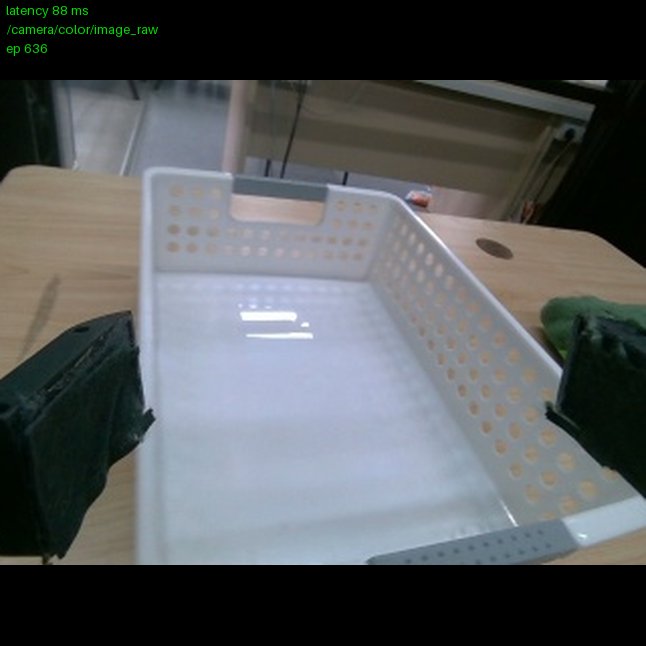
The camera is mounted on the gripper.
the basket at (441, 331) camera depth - 32 cm
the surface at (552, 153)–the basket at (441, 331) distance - 171 cm
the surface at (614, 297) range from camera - 54 cm
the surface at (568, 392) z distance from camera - 9 cm
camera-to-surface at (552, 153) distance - 169 cm
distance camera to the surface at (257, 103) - 140 cm
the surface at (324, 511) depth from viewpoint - 23 cm
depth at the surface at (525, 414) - 25 cm
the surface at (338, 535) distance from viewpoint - 22 cm
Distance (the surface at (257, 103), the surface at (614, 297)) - 123 cm
